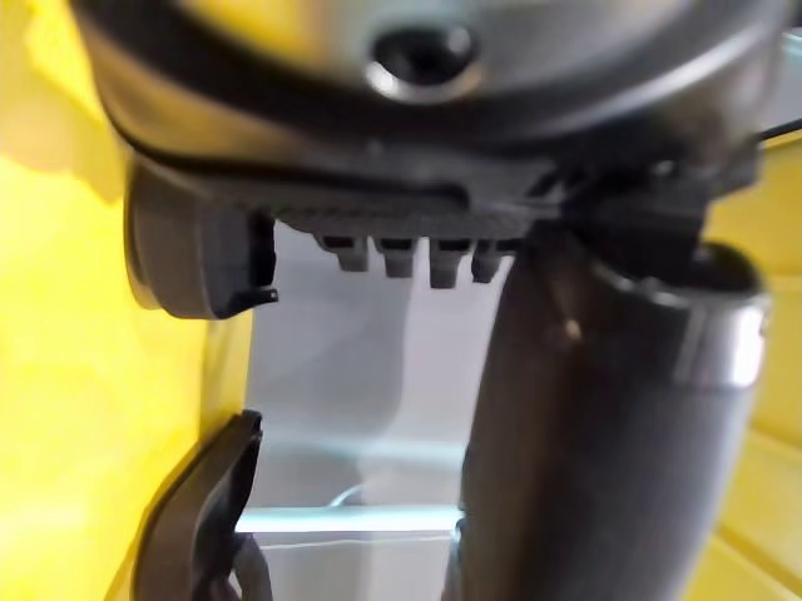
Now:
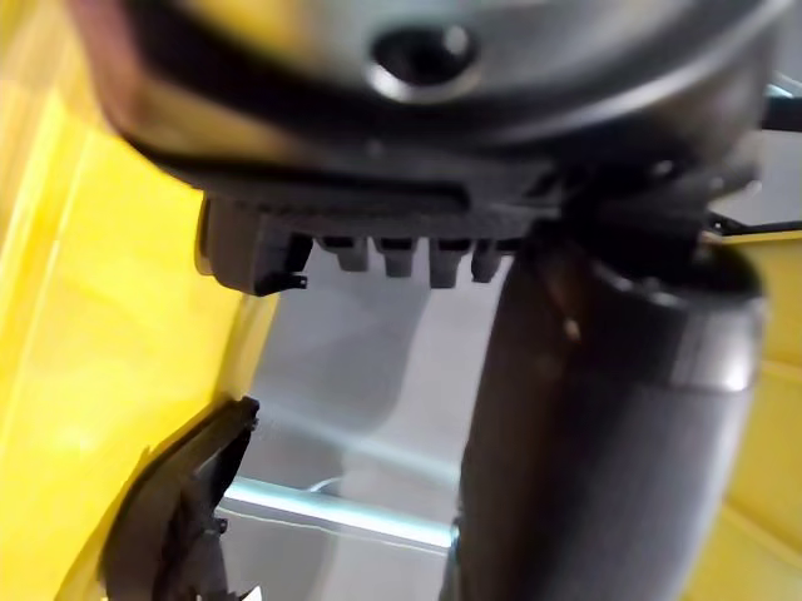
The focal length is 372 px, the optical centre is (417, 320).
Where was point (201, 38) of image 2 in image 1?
on the gripper
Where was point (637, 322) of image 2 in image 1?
on the gripper
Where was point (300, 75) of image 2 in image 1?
on the gripper
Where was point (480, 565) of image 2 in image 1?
on the gripper
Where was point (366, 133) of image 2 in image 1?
on the gripper
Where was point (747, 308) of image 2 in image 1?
on the gripper
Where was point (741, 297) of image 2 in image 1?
on the gripper
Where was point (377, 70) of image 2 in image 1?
moved
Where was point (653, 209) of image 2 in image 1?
on the gripper
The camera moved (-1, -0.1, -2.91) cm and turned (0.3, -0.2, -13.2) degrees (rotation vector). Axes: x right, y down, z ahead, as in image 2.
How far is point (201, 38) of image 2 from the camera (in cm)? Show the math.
Match in image 1: it moves with the camera, so can't triangulate
Estimated depth ≈ 3.9 cm
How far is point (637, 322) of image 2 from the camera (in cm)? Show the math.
Match in image 1: it moves with the camera, so can't triangulate
Estimated depth ≈ 4.1 cm
